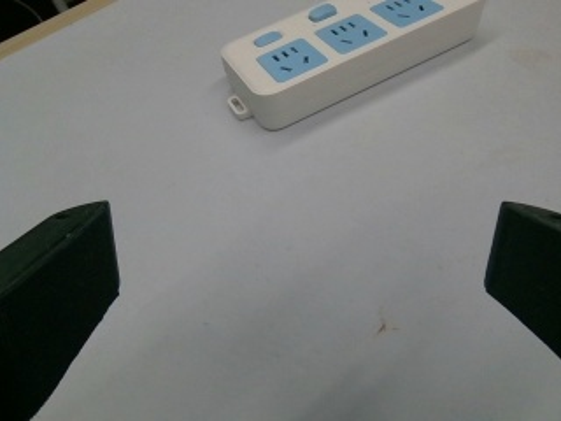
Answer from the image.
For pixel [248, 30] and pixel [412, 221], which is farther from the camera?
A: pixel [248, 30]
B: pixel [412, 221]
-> A
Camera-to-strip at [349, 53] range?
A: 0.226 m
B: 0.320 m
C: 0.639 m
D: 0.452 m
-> A
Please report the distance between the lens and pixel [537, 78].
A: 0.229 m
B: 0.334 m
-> A
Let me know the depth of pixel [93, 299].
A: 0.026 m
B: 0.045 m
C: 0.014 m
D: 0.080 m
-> D
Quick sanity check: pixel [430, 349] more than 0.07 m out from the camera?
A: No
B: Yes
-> B
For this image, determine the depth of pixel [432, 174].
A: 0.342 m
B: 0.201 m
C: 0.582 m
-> B
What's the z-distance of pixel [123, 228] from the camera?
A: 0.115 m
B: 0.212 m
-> B
